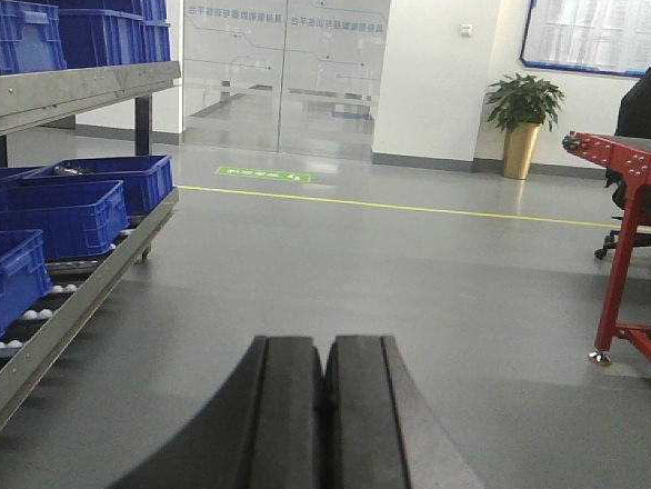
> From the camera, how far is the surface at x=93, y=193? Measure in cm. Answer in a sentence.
In this image, the depth of the surface at x=93, y=193 is roughly 184.4 centimeters.
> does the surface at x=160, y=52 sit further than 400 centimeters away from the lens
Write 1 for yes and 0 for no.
0
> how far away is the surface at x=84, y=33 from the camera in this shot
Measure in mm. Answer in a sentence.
The camera sees the surface at x=84, y=33 at a depth of 1430 millimeters.
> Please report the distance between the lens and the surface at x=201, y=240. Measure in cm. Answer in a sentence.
The surface at x=201, y=240 appears at a camera distance of 277.3 centimeters.
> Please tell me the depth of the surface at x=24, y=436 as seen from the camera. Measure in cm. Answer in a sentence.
From the lens, the surface at x=24, y=436 is about 137.7 centimeters away.
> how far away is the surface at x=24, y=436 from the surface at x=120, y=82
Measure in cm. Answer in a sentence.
The straight-line distance between the surface at x=120, y=82 and the surface at x=24, y=436 is 96.1 centimeters.
